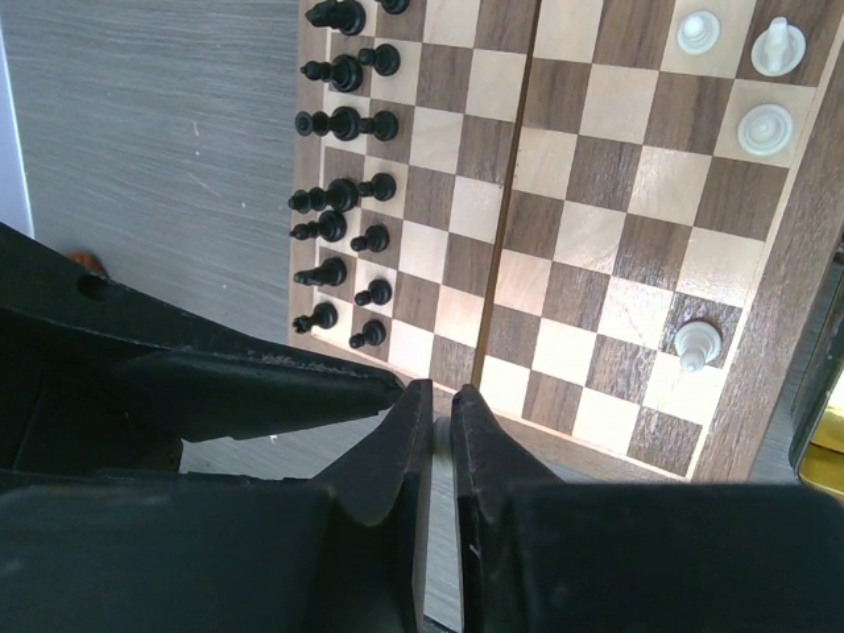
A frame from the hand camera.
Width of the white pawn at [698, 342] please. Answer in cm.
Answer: approx. 1.9 cm
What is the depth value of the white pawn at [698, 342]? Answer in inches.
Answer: approx. 10.1 in
